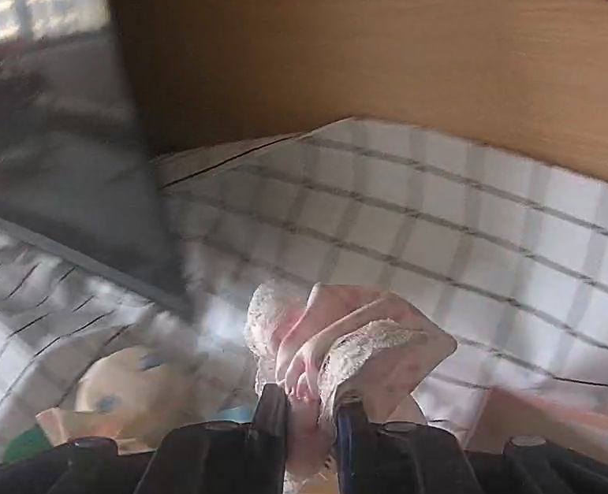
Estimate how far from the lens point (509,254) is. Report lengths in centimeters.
38.7 centimeters
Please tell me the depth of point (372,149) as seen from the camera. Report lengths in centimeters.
42.7 centimeters
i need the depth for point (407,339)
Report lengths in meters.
0.134 meters
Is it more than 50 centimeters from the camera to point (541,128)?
no
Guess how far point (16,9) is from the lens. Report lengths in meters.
0.355 meters
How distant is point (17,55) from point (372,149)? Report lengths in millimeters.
270 millimeters
